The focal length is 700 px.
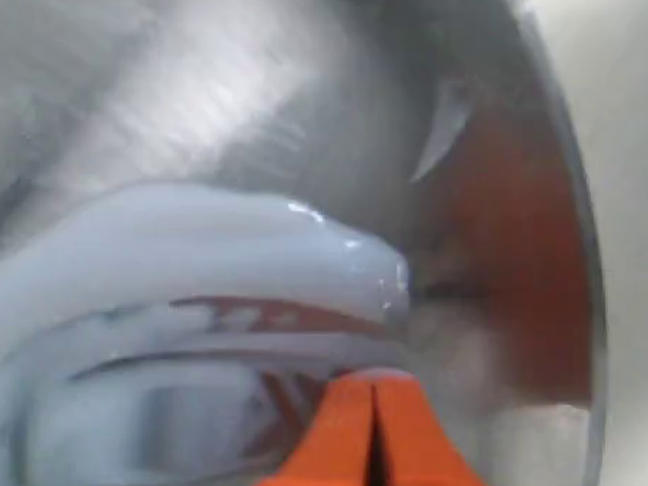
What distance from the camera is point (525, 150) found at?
4.71 inches

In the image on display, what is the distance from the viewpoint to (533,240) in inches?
4.89

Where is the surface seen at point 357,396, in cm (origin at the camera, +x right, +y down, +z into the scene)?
(0.5, 2.3, 10.6)

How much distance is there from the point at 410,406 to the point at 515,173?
4.5cm

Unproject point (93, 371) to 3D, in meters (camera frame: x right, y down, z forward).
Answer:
(-0.034, 0.019, 0.108)

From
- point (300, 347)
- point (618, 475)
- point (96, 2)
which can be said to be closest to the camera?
point (96, 2)

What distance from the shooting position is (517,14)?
11.4cm

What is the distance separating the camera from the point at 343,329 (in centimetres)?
11.8

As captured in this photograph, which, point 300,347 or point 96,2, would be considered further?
point 300,347

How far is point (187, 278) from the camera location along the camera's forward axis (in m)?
0.109

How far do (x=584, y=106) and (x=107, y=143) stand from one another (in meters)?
0.079

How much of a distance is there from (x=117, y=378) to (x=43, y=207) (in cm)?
2.8

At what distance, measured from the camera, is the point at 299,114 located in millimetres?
107

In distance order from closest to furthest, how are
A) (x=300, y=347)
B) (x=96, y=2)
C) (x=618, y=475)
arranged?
1. (x=96, y=2)
2. (x=300, y=347)
3. (x=618, y=475)

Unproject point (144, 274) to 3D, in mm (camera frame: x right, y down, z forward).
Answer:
(-27, 5, 107)

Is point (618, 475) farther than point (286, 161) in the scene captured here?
Yes

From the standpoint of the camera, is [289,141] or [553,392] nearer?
[289,141]

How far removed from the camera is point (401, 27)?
0.107 meters

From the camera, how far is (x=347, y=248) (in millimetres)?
114

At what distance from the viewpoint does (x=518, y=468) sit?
5.27 inches

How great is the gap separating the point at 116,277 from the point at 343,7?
0.169ft

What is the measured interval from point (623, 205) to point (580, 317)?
0.023 m
